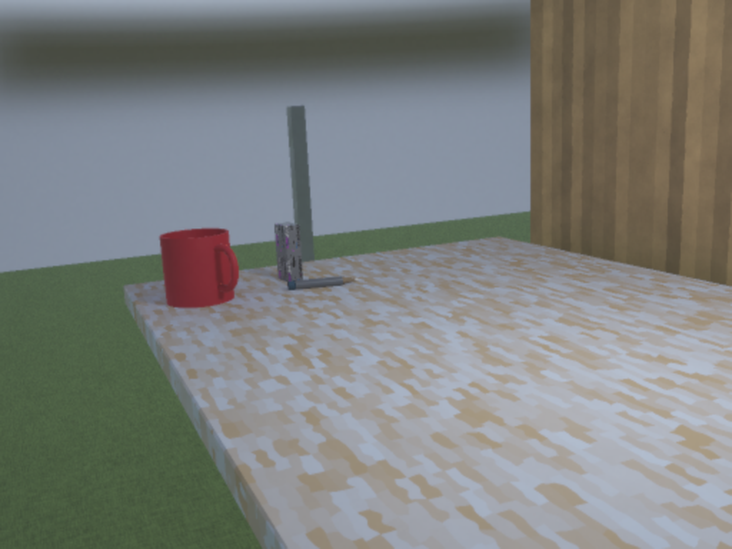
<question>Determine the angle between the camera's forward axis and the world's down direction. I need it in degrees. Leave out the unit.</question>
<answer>78</answer>
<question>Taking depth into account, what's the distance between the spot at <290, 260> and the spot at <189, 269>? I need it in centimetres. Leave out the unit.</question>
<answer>17.3</answer>
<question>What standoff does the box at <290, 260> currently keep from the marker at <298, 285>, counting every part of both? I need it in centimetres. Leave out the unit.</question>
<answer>4.3</answer>
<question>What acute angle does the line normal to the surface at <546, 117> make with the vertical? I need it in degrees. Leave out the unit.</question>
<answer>90</answer>
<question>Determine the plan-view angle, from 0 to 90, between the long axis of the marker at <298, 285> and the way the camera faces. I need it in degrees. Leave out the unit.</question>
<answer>78</answer>
